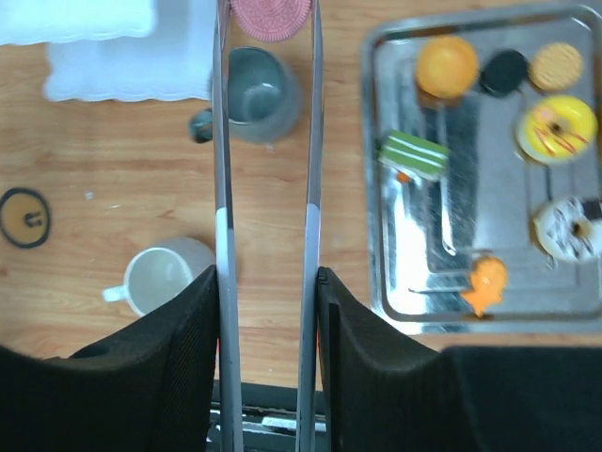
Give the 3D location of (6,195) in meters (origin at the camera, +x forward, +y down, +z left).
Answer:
(0.548, -0.043, 0.414)

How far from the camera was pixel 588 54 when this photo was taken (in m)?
0.434

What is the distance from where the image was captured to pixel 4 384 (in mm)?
35

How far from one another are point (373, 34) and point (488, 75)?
0.438 ft

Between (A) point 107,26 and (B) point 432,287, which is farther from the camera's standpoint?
(B) point 432,287

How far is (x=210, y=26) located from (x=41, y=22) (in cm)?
18.4

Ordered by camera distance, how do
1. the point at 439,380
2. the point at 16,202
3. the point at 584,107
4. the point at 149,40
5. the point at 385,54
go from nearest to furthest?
the point at 439,380
the point at 584,107
the point at 385,54
the point at 149,40
the point at 16,202

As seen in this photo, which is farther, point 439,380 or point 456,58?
point 456,58

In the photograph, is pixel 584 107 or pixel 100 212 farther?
pixel 100 212

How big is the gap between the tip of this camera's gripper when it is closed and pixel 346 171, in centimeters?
34.1

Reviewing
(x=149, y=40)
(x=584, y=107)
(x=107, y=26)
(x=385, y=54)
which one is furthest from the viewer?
(x=149, y=40)

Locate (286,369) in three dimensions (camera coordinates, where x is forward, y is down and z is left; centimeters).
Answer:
(48.7, 17.2, 1.8)

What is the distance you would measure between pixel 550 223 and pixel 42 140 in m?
0.630

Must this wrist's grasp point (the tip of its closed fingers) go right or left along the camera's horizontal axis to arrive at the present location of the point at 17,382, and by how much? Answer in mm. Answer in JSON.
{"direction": "left", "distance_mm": 16}

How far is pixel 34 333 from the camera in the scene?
54.3cm

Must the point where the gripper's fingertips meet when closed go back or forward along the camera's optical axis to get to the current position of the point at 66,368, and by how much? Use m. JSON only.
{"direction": "back", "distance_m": 0.106}

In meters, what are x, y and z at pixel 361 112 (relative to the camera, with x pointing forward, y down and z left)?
(0.468, -0.131, -0.070)

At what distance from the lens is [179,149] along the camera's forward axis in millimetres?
507

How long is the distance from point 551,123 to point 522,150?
39 mm

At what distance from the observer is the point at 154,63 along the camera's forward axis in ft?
1.657

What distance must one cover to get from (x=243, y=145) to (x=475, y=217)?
0.923 feet

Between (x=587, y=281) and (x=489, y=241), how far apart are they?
4.15 inches

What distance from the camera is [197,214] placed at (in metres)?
0.504

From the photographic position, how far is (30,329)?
544 millimetres

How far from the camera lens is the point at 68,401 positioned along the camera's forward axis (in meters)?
0.046

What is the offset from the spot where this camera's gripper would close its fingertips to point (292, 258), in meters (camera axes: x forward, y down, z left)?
(0.336, 0.020, 0.000)

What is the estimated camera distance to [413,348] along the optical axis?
7.8cm
